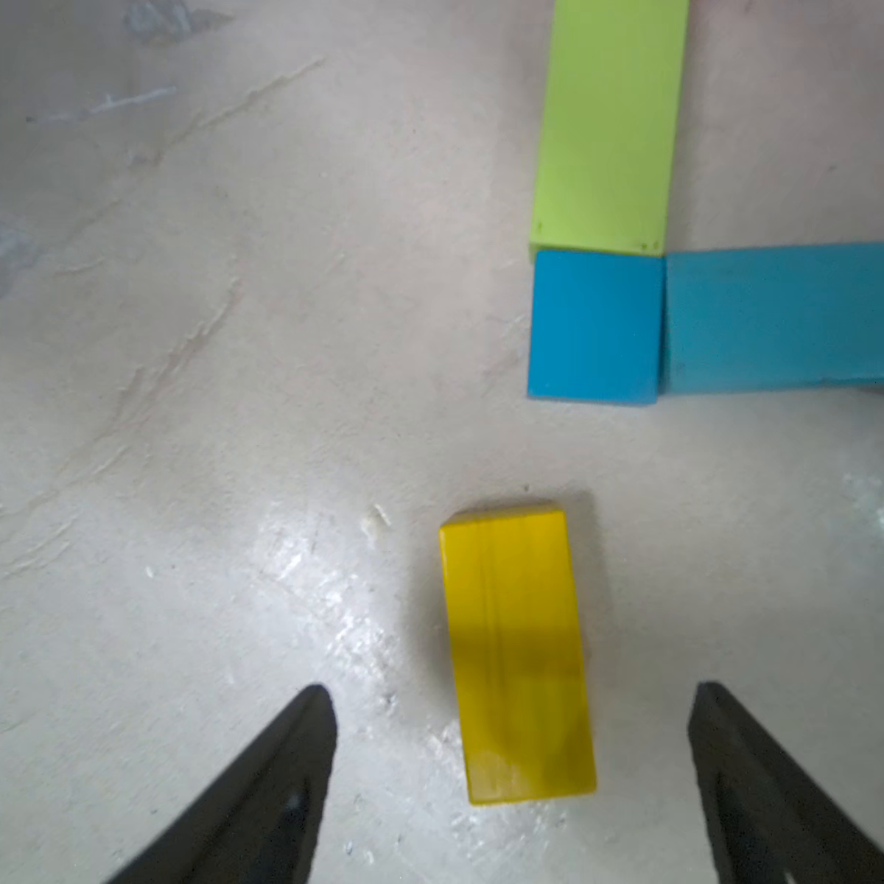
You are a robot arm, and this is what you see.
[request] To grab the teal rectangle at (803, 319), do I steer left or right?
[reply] right
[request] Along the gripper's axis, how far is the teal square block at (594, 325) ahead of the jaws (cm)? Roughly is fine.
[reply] 5
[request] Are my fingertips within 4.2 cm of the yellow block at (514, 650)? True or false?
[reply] true
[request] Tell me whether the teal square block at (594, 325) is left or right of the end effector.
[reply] right
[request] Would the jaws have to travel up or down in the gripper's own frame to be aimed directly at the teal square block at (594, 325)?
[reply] up
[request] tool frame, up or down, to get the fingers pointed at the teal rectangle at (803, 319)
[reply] up
